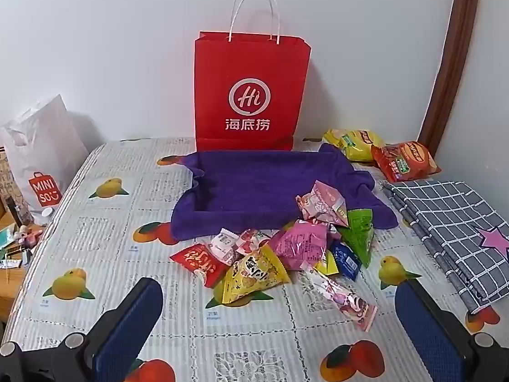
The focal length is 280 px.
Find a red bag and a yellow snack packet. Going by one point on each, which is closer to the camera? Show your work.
Red bag: at (247, 78), depth ≈ 51.4 cm
Yellow snack packet: at (260, 269), depth ≈ 33.8 cm
Compare the depths: 33.8 < 51.4
Closer: yellow snack packet
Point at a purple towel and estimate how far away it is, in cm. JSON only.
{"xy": [239, 191], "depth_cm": 53.0}
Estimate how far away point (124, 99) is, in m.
0.596
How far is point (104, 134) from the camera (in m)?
0.638
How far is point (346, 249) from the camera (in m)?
0.414
